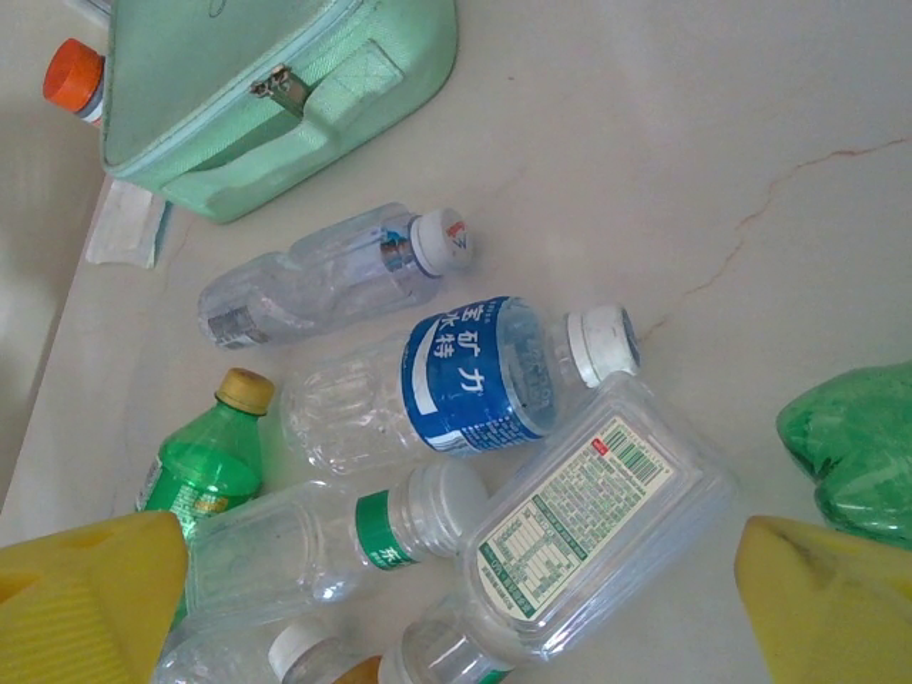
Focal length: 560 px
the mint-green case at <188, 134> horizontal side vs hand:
Left.
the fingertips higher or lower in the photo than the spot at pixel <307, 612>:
Higher.
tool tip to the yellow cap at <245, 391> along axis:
0.205 metres.
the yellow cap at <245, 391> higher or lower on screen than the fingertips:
Higher.
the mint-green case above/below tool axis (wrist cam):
Up by 0.033 metres.
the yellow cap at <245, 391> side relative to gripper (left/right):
Left.
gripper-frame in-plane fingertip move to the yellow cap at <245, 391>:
Left by 0.123 metres / down by 0.098 metres.
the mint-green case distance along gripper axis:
0.288 metres.
